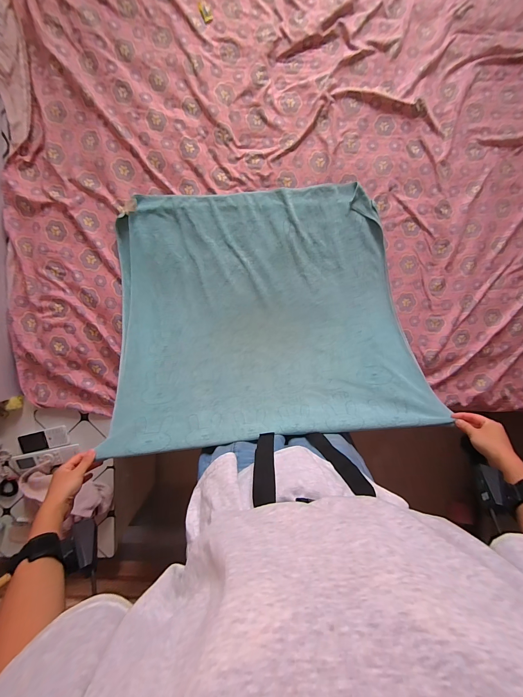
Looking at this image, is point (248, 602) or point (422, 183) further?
point (422, 183)

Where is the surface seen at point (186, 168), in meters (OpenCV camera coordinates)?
(-0.196, -0.469, 0.739)

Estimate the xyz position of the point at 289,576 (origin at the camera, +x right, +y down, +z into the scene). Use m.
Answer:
(0.020, 0.161, 0.200)

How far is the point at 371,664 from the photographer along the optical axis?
0.486 ft

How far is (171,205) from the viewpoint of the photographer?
2.416ft

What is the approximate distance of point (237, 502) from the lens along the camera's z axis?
38.0 centimetres

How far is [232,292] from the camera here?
30.49 inches

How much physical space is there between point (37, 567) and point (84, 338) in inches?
21.15

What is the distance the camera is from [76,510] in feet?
2.40

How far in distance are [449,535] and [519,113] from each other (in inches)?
43.27

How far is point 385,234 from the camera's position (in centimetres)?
77.4

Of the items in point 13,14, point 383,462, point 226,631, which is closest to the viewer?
point 226,631

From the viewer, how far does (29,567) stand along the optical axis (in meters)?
0.35

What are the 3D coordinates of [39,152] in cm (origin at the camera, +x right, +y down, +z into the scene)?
(-56.7, -49.9, 72.2)

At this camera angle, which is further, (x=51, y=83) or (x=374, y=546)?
(x=51, y=83)

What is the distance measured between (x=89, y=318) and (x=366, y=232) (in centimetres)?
78.0

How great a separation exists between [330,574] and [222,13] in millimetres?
1134

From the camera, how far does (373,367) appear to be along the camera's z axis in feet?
2.34

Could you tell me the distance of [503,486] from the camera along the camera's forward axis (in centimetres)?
41.1

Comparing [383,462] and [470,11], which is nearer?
[470,11]

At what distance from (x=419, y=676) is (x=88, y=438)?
0.88 meters

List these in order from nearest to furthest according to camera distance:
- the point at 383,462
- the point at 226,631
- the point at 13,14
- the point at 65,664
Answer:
1. the point at 226,631
2. the point at 65,664
3. the point at 13,14
4. the point at 383,462

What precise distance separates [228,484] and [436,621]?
29.5cm
